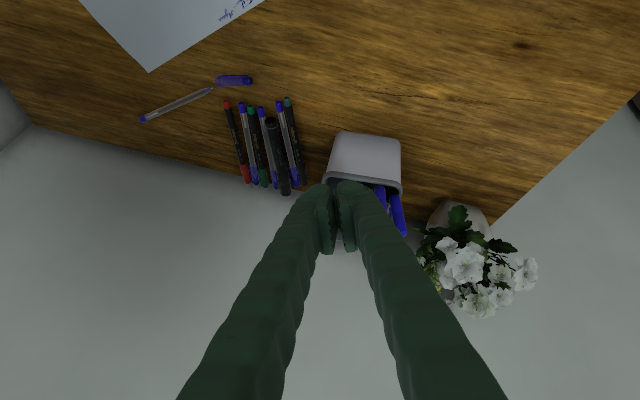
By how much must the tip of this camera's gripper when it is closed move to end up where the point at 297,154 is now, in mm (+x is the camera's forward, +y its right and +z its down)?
(190, -41, -68)

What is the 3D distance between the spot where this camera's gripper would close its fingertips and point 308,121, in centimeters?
18.9

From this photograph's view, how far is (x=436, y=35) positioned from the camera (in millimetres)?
289

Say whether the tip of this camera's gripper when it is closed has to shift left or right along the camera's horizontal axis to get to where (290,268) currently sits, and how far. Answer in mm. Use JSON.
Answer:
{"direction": "left", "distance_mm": 24}

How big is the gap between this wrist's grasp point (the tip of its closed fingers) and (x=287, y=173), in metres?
0.232

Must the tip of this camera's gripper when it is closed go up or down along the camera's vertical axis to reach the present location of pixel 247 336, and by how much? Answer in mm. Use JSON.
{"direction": "down", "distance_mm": 33}

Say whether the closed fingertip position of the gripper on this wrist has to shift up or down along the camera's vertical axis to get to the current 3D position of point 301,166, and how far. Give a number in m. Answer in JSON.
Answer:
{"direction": "up", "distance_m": 0.054}

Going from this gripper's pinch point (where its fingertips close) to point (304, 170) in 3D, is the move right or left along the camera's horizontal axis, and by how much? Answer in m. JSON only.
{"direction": "left", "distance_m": 0.033}

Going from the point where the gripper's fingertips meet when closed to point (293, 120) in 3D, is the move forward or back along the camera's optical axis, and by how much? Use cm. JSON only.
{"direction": "forward", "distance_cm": 15.0}

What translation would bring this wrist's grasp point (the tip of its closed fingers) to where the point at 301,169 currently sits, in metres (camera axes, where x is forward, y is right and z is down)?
(0.209, -0.037, -0.050)

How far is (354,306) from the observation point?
408 millimetres

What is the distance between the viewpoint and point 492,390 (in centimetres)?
6.9

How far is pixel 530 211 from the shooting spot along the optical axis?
21.91 inches

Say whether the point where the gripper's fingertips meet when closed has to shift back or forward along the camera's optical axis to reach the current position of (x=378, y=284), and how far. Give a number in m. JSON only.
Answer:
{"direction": "back", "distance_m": 0.108}

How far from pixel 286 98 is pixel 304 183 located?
0.137m

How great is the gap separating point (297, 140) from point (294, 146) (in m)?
0.010

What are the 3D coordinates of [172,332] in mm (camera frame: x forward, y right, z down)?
(357, -163, 147)

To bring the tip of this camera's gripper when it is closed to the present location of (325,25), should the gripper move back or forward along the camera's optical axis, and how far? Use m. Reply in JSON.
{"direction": "forward", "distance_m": 0.066}

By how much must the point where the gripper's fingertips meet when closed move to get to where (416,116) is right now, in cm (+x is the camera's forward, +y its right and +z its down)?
(12.4, 9.5, -10.1)
